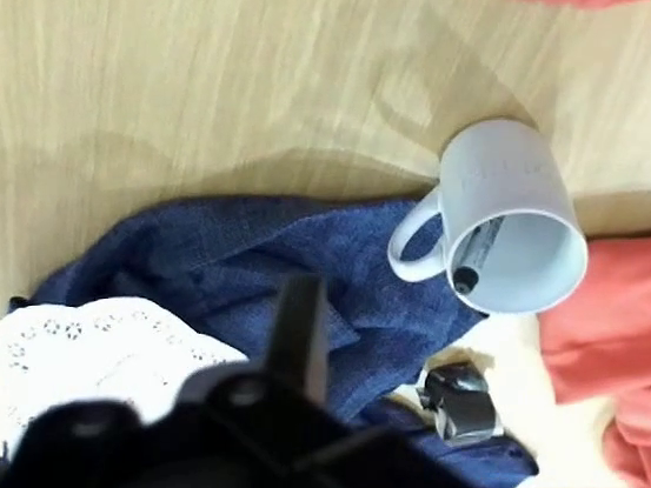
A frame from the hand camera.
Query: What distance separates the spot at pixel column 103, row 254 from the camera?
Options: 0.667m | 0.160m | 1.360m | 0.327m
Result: 0.667m
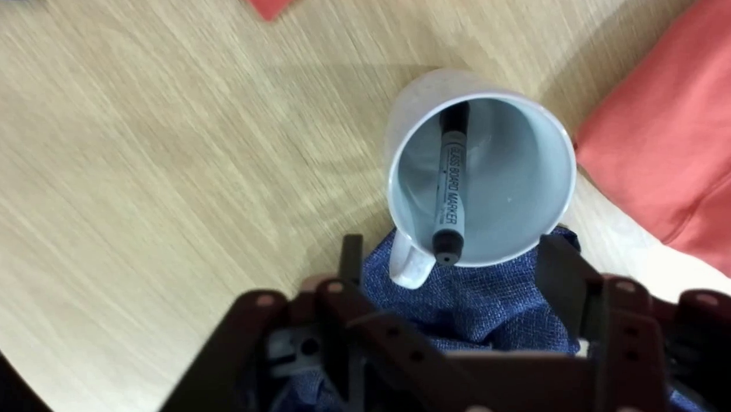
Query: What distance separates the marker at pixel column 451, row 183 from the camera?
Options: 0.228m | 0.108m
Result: 0.228m
